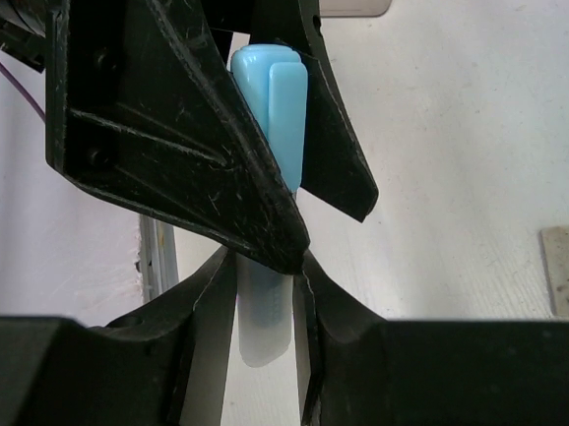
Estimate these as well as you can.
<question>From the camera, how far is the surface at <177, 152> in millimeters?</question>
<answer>around 112 mm</answer>
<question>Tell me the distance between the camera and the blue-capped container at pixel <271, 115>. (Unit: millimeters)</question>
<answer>around 111 mm</answer>
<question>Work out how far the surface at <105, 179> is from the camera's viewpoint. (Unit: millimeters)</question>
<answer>around 120 mm</answer>
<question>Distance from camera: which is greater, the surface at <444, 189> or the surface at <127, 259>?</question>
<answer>the surface at <127, 259></answer>
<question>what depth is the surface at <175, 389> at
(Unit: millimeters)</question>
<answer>around 61 mm</answer>
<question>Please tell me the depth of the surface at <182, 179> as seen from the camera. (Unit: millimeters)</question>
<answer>around 115 mm</answer>
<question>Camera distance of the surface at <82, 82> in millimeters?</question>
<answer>around 107 mm</answer>
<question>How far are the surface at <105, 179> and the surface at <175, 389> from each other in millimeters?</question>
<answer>around 81 mm</answer>
